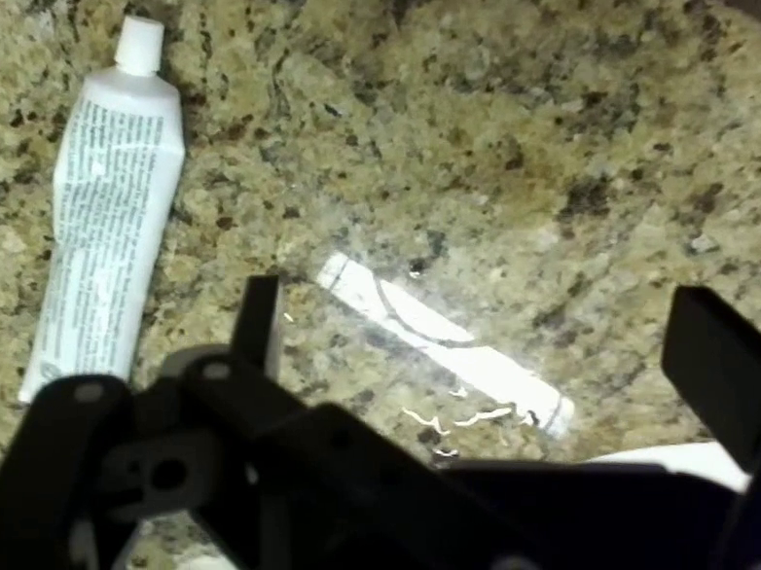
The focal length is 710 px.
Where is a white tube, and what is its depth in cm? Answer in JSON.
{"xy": [107, 231], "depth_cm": 28.2}
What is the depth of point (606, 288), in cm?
28.1
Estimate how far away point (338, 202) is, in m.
0.290
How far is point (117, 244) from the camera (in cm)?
28.3
